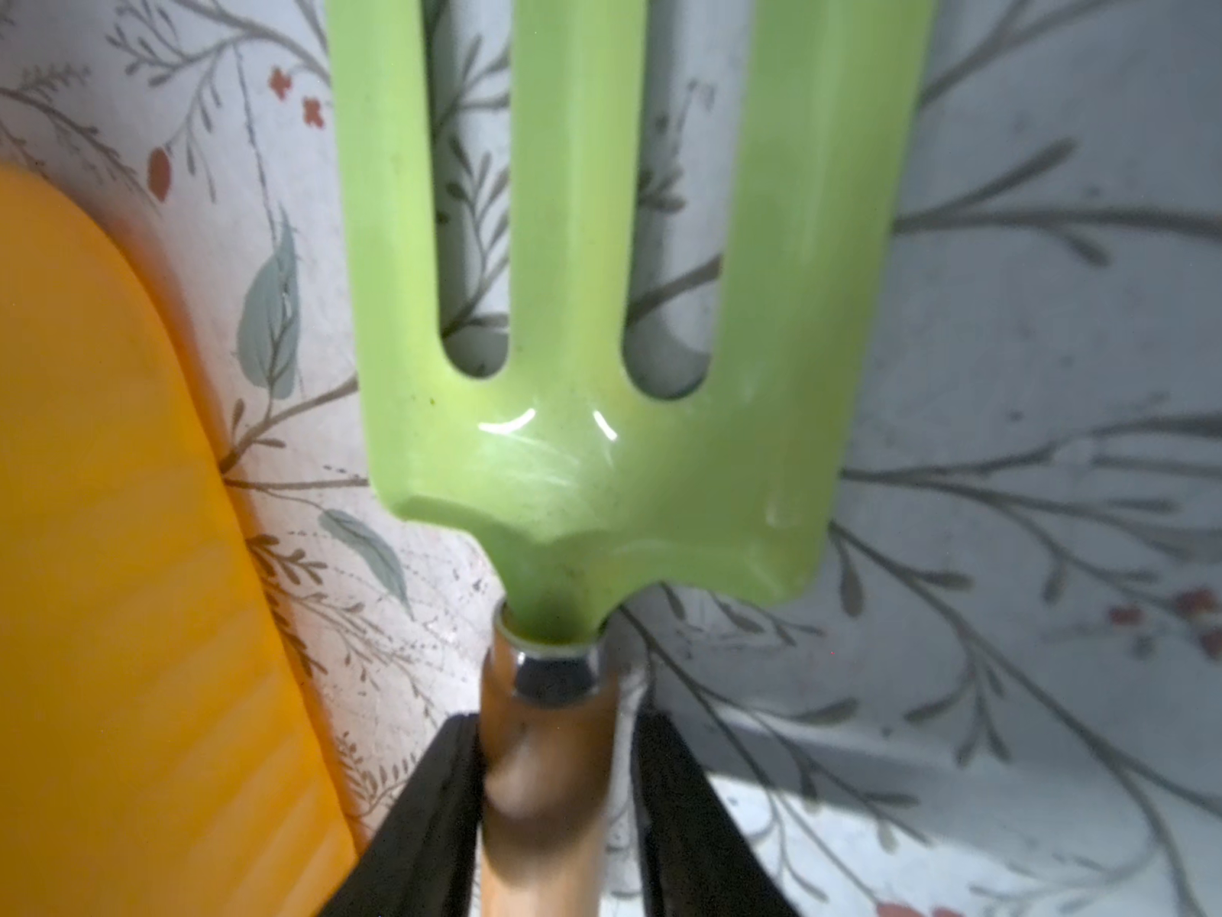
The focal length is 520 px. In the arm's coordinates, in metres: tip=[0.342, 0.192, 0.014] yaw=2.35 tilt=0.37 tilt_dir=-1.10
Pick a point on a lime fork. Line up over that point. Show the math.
Lime fork: pixel (589, 477)
Going straight down, the gripper lands at: (567, 744)
Gap right in the picture ≈ 0.003 m
Gap up in the picture ≈ 0.051 m
Picture right, in the arm's axes = (cos(yaw), sin(yaw)) = (cos(2.35), sin(2.35)) = (-0.703, 0.711)
Picture up, in the arm's axes = (-sin(yaw), cos(yaw)) = (-0.711, -0.703)
Move = gap right * picture right + gap up * picture up = 0.003 * (-0.703, 0.711) + 0.051 * (-0.711, -0.703) = (-0.038, -0.034) m
Goal = tip + move = (0.342, 0.192) + (-0.038, -0.034) = (0.304, 0.158) m
Distance to move = sqrt((-0.038)^2 + (-0.034)^2) = 0.051 m
Lined up before the move (within 0.02 m)? 0.051 >= 0.02, so no
